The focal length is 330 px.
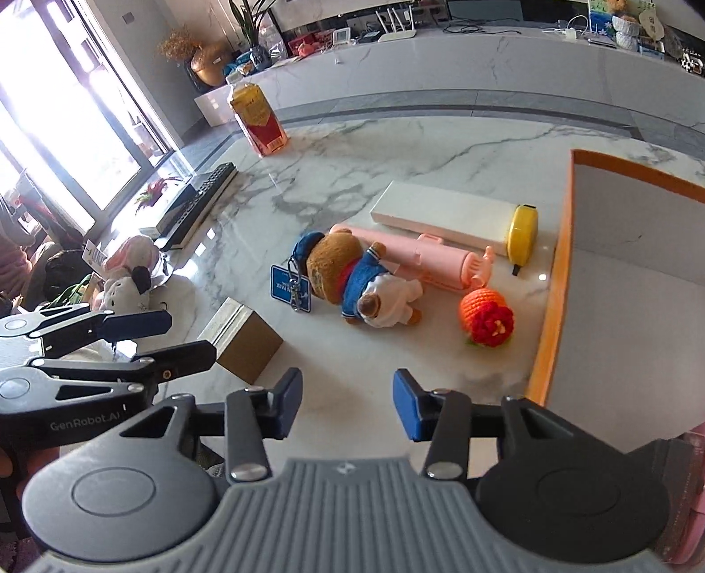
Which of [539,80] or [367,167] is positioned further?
[539,80]

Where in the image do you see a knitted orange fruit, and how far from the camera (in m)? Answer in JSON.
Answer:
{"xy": [487, 322], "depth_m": 0.227}

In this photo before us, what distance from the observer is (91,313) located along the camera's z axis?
175 millimetres

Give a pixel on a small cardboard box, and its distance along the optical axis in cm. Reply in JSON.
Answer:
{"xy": [247, 342], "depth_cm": 28.9}

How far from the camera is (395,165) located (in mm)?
448

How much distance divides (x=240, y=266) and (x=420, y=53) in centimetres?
151.3

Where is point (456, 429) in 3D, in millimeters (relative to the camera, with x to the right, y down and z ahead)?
(24, 33, 70)

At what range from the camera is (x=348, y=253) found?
11.56 inches

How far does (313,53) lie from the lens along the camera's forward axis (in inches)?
61.73

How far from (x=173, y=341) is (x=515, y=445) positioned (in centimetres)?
41.8

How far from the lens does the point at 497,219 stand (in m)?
0.297

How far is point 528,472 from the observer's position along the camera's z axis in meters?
0.051

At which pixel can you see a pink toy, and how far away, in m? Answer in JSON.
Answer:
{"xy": [425, 260], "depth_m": 0.285}

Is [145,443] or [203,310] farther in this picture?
[203,310]

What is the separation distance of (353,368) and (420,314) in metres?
0.076

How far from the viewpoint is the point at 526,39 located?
1020mm

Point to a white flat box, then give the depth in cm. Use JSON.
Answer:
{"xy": [438, 220], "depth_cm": 32.0}

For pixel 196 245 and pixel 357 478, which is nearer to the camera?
pixel 357 478

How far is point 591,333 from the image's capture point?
8.97 inches

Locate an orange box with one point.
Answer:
(549,300)

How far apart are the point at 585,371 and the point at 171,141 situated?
2.891m

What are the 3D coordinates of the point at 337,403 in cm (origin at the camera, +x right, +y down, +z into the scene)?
(-1.2, 10.0, 27.1)
